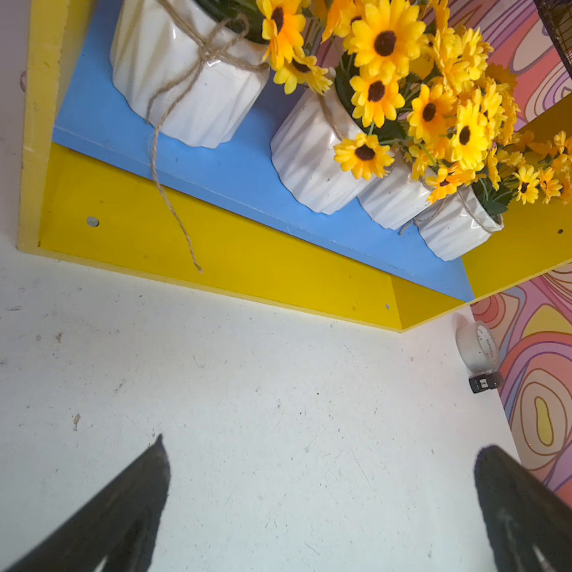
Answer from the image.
**How far do I need to slide sideways to line up with the blue board @ column 228, row 175, in centimetres?**
left 7.0 centimetres

**Up or down from the gripper's aim in the wrist cam: how far to the dangling twine @ column 211, row 52, in centimetres?**
up 11.4 centimetres

**What's the remaining forward stroke to the white ribbed sunflower pot @ column 456, row 229, in centimetres?**
around 32.5 centimetres

**How far forward along the gripper's axis does the blue board @ column 228, row 175 sit relative to the gripper's fingertips, in centimetres?**
around 18.7 centimetres

**My hand camera: how far up or down to the blue board @ column 228, row 175 from my aim, in centimetres?**
up 4.6 centimetres

**Looking at the image, is the white ribbed sunflower pot @ column 456, row 229 situated on the gripper's left or right?**
right

**Forward distance along the approach axis, fingertips to the dangling twine @ column 211, row 52, in centimetres?**
around 15.0 centimetres

**so is the dangling twine @ column 211, row 52 left of the tool tip or what
True or false?**
true

